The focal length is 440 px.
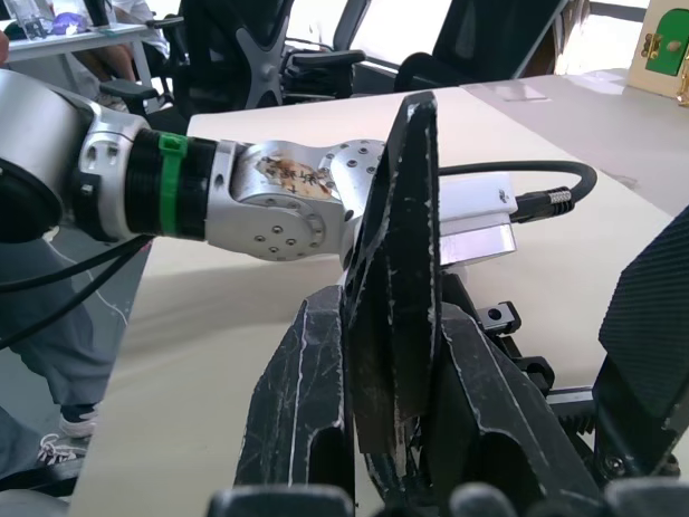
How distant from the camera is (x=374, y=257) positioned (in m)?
0.07

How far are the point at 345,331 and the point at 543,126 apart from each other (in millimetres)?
510

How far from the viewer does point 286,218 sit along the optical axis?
228mm

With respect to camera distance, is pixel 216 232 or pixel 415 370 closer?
pixel 415 370

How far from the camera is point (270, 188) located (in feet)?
0.73

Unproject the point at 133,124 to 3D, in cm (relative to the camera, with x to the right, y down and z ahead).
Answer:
(-10.7, -6.8, 22.3)

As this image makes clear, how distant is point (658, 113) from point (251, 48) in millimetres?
1215

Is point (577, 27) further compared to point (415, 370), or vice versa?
point (577, 27)

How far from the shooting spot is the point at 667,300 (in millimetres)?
87

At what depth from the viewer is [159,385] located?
228 mm

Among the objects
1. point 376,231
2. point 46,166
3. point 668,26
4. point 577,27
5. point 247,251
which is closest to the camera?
point 376,231

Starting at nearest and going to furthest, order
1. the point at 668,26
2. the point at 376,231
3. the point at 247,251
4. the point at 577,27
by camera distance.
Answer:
the point at 376,231 < the point at 247,251 < the point at 668,26 < the point at 577,27

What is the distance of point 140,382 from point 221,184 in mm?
112

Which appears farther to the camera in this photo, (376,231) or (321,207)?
(321,207)

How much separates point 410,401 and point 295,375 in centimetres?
2.1

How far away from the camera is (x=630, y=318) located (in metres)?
0.10

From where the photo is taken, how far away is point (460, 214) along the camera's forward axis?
13.3 centimetres

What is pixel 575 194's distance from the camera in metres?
0.16

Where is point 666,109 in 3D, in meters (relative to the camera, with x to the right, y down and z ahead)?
(0.387, -0.179, 0.516)

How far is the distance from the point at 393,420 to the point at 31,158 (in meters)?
0.20

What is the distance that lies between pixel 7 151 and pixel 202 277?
137 mm

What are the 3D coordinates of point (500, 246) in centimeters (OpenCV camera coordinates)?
(4.8, -0.4, 13.5)

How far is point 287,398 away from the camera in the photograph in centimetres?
6.1
